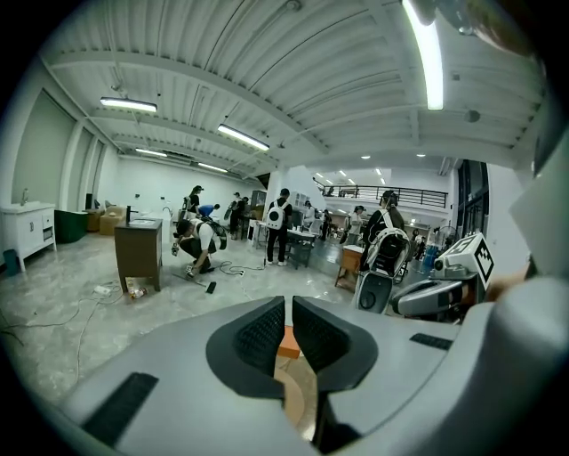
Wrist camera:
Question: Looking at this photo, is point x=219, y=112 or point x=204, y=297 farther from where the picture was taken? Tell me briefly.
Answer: Of point x=219, y=112 and point x=204, y=297, the more distant from the viewpoint is point x=219, y=112.

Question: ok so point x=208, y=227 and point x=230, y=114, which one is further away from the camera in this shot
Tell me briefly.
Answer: Comparing point x=208, y=227 with point x=230, y=114, the object at greater depth is point x=230, y=114.

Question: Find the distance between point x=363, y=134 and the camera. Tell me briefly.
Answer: From the lens, point x=363, y=134 is about 2.08 m away.

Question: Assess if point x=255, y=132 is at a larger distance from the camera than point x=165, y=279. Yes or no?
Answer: yes

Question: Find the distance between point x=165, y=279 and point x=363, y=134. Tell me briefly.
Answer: Point x=363, y=134 lies at a distance from point x=165, y=279 of about 4.11 m.

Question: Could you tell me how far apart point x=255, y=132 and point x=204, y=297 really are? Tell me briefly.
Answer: The real-world distance between point x=255, y=132 and point x=204, y=297 is approximately 3.43 m.

